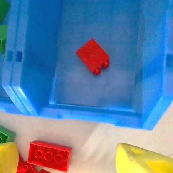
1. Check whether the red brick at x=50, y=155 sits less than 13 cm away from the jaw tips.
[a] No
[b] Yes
a
